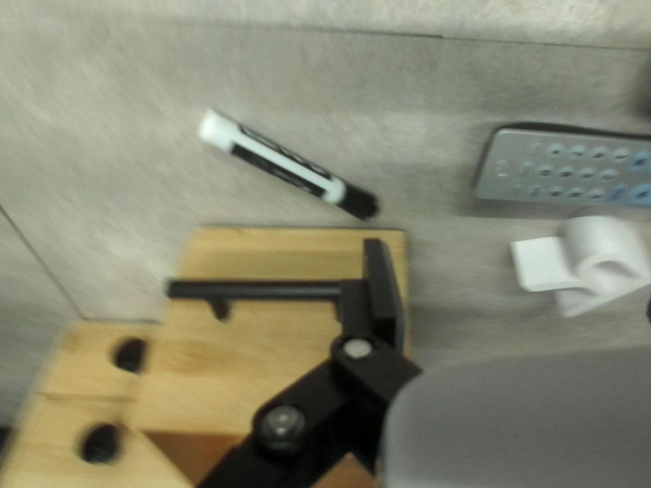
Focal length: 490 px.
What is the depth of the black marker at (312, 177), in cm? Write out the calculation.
Real size ≈ 12.2 cm
Opposite edges: (201, 122), (377, 210)
Apparent size = √((377 - 201)² + (210 - 122)²) = 197 px
Depth = focal length · real size / apparent size = 490 · 12.2 / 197 = 30.3 cm
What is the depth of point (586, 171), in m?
0.270
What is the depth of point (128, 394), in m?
0.423
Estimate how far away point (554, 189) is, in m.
0.280
